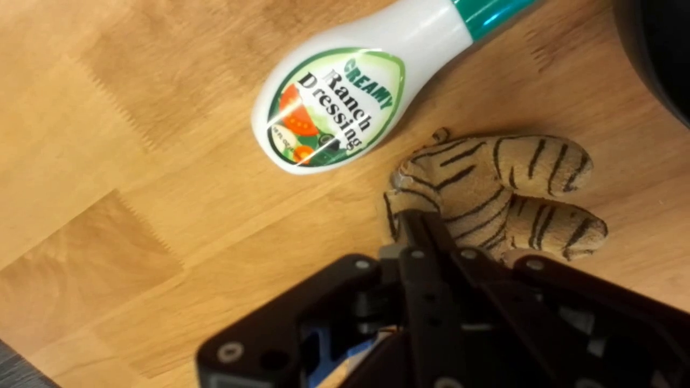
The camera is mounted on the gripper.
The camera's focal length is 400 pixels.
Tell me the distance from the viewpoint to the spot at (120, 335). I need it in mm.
349 mm.
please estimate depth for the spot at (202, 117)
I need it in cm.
24.2 cm.
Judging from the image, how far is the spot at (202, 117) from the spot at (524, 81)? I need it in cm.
18.5 cm.
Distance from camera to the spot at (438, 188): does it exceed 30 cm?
No.
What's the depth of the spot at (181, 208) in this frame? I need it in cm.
27.6 cm.
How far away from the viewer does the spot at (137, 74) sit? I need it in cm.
23.4 cm.
